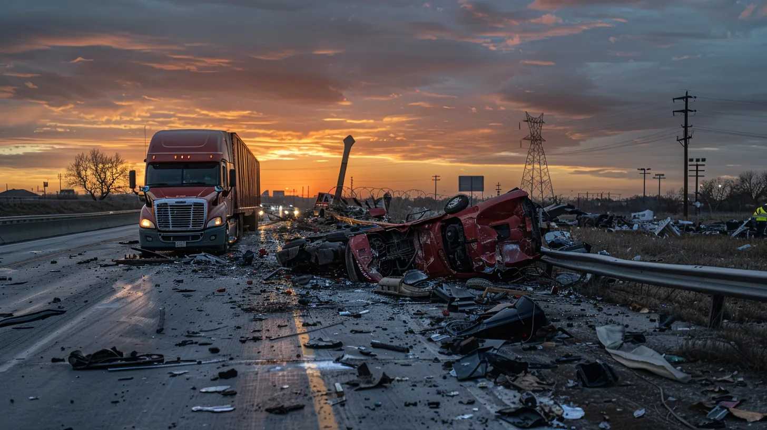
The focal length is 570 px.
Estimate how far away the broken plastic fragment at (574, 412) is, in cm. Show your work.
Edges: (562, 408), (584, 412)
True size: about 17.3 cm
Size in the image = sqrt((584 - 562)^2 + (412 - 408)^2) = 22 px
Depth = focal length * true size / size in the image = 570 * 17.3 / 22 = 448.2 cm
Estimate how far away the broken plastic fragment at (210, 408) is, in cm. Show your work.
Edges: (191, 410), (235, 408)
True size: about 33.1 cm
Size in the image = sqrt((235 - 191)^2 + (410 - 408)^2) = 44 px
Depth = focal length * true size / size in the image = 570 * 33.1 / 44 = 428.8 cm
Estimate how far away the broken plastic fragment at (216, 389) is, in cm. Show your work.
Edges: (199, 390), (229, 388)
True size: about 24.7 cm
Size in the image = sqrt((229 - 199)^2 + (390 - 388)^2) = 30 px
Depth = focal length * true size / size in the image = 570 * 24.7 / 30 = 469.3 cm
